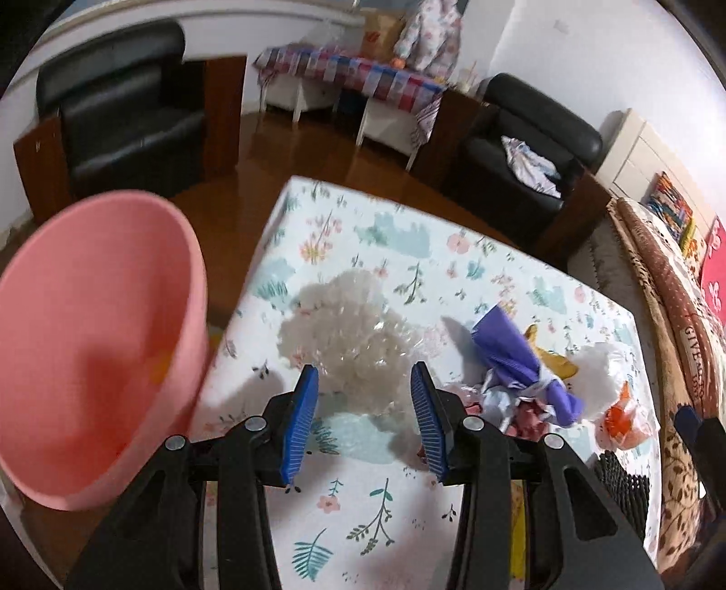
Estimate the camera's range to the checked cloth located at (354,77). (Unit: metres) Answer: About 1.164 metres.
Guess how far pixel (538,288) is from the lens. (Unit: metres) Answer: About 0.257 metres.
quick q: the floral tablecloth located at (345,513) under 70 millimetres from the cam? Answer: No.
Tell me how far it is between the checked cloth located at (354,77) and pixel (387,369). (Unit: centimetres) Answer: About 161.0 centimetres.
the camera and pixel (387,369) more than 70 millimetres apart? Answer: Yes.
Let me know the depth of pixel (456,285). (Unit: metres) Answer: About 0.227 metres.
